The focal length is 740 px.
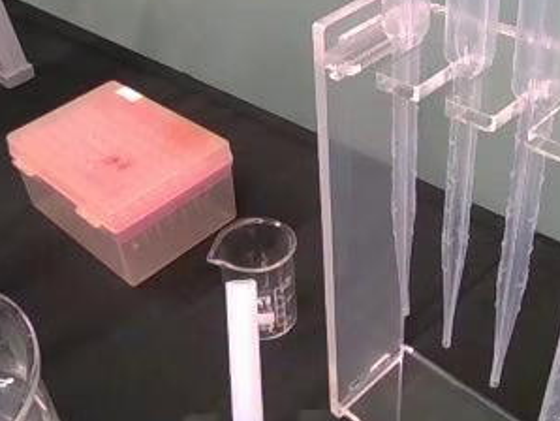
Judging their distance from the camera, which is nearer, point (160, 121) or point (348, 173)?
point (348, 173)

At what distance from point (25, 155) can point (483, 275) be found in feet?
0.867

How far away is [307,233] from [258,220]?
67mm

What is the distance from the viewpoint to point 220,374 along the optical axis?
0.354 m

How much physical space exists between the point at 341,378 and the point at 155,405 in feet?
0.291

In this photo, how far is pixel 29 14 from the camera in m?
0.694

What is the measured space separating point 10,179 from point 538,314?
1.102 feet

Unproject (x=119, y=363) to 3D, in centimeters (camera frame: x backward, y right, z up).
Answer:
(-36.3, -8.0, -7.5)

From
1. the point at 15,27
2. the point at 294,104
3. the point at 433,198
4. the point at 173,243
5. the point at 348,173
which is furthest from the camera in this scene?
the point at 294,104

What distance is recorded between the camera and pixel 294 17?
2.828 ft

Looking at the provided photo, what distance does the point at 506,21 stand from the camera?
0.672m

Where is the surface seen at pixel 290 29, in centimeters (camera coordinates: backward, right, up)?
(-87.8, 1.1, 21.6)

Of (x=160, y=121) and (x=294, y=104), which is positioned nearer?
(x=160, y=121)

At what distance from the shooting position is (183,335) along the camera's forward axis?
374 mm

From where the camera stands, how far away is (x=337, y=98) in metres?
0.232

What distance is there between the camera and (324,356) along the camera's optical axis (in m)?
0.360

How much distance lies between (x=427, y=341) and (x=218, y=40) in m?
0.712

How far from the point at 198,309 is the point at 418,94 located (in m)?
0.217

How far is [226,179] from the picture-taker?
0.419m

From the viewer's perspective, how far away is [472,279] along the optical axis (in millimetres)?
391

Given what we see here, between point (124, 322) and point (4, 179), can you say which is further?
point (4, 179)

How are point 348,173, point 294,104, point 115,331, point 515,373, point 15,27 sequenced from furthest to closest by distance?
point 294,104
point 15,27
point 115,331
point 515,373
point 348,173

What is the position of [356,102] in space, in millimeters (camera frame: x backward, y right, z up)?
(-237, 24, 34)
